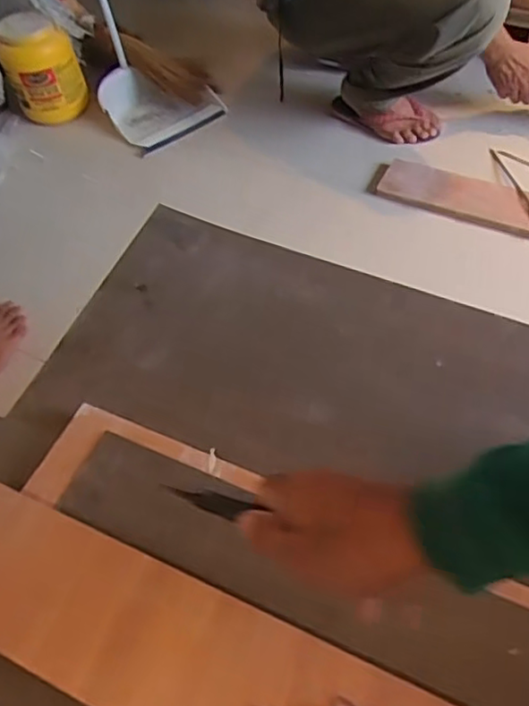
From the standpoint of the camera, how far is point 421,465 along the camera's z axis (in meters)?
0.560

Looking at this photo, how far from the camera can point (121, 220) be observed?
137.1cm

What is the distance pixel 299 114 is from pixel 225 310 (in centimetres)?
87.0

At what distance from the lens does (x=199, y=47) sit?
168.6 centimetres

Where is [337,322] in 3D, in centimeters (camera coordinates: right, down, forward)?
(7.5, -3.2, 63.7)

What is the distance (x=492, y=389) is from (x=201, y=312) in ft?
0.999

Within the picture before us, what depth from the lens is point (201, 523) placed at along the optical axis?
530mm

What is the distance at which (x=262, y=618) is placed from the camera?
1.544 ft

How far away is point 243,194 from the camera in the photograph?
1302 mm

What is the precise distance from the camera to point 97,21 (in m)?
1.375

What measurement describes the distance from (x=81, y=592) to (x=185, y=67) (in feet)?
3.921

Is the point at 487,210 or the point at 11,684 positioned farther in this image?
the point at 487,210

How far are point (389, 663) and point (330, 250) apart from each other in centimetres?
89.0

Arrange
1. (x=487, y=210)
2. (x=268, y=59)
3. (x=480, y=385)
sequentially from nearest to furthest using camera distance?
(x=480, y=385) < (x=487, y=210) < (x=268, y=59)

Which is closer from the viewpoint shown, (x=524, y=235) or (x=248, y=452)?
(x=248, y=452)

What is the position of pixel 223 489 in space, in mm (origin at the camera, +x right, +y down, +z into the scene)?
(-34, 115, 546)

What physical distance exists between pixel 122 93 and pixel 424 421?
1138 mm

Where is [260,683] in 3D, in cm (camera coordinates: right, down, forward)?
(-0.2, 22.4, 45.0)

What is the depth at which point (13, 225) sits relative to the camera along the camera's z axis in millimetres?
1359

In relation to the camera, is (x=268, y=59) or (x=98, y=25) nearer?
(x=98, y=25)

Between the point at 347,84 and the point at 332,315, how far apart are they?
89.9 cm

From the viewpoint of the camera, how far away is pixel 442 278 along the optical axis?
1164 millimetres

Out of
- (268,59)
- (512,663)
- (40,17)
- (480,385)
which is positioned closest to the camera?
(512,663)
